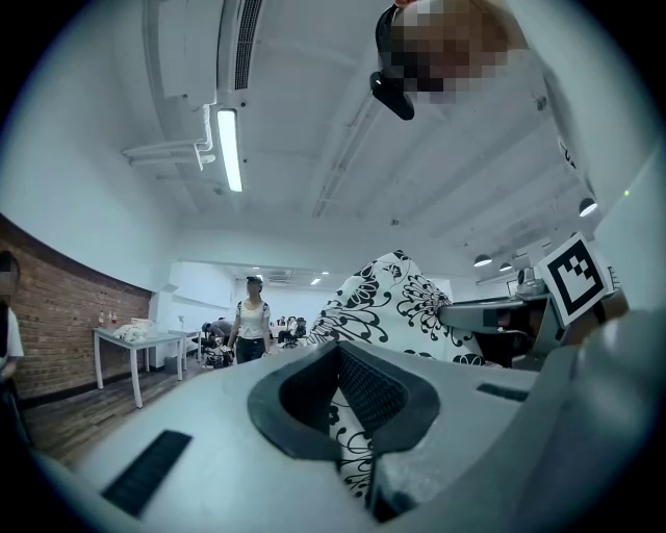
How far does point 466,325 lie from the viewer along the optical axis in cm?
14.0

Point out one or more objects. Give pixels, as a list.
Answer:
- fabric [391,307]

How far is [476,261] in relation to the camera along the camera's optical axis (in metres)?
3.480

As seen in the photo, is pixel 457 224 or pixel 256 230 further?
pixel 457 224

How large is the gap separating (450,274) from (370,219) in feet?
11.869

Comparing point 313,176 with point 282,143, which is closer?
point 282,143

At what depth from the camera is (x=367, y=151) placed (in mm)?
2247

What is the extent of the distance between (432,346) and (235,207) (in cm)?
360.3

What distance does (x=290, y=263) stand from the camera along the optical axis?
314.7 centimetres

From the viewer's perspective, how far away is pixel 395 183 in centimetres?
291.3

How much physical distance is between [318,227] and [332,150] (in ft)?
5.796

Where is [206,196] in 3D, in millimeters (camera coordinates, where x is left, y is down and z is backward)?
(2470, -1332, -2411)

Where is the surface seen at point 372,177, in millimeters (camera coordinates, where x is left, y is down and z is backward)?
(-739, -1700, -2782)

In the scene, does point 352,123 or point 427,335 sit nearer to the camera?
point 427,335

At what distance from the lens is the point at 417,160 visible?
235.3 centimetres

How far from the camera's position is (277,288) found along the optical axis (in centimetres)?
656.8

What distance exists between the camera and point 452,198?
3.146 m

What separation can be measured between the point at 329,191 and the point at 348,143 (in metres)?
1.099
